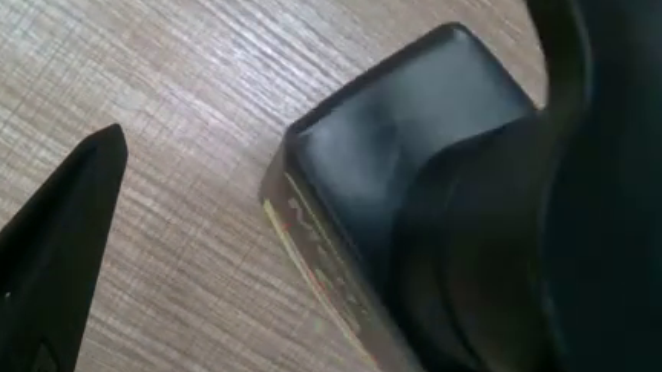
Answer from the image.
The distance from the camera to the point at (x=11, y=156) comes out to 14.8 centimetres.
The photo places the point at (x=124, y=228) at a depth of 16.0 centimetres.
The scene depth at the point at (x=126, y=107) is 15.6 centimetres.
